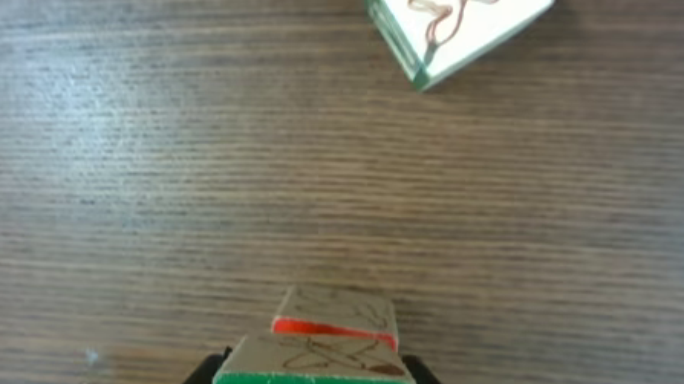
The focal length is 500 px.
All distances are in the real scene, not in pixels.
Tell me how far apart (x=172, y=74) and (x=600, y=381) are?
0.152 meters

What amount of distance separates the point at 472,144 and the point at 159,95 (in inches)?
3.61

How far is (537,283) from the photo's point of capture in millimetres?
143

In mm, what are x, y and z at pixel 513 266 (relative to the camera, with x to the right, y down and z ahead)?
(48, 21, 143)

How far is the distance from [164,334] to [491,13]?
128 millimetres

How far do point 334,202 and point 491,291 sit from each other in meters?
0.052

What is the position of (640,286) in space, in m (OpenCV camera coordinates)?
(0.082, 0.026, 0.141)

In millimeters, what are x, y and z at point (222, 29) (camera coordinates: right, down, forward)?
(-35, -47, 142)

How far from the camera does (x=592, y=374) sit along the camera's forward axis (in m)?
0.144

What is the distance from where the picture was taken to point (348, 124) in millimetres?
142

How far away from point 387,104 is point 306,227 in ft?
0.138

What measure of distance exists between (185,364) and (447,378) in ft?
0.262

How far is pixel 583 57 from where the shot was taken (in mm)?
137

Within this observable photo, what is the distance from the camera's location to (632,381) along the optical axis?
0.472 feet

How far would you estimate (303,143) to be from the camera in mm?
144

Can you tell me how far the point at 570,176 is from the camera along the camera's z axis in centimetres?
14.0

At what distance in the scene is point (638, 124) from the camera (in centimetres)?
13.8

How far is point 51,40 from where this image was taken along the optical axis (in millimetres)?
146
